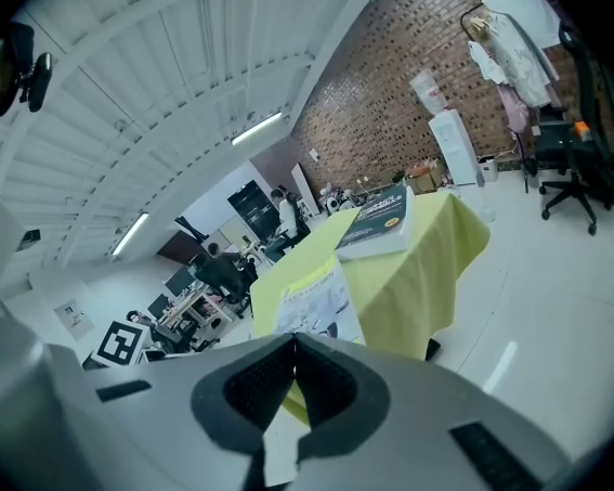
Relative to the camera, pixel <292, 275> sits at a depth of 0.555 meters.
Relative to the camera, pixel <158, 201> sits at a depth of 2.819 meters.
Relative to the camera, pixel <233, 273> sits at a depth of 2.097 meters.
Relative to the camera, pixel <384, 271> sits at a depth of 0.300 meters.
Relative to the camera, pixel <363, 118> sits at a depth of 2.329 meters.
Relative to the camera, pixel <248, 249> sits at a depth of 2.548 meters.
